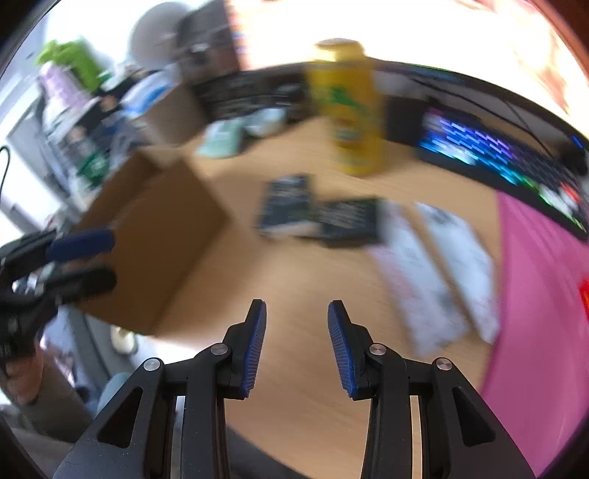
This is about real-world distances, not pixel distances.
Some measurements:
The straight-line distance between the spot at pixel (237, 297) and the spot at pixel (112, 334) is 9.7 inches.
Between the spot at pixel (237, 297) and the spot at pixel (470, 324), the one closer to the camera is the spot at pixel (470, 324).
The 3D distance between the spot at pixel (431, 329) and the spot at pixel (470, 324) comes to 1.8 inches.
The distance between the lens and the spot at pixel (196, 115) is 19.4 inches.
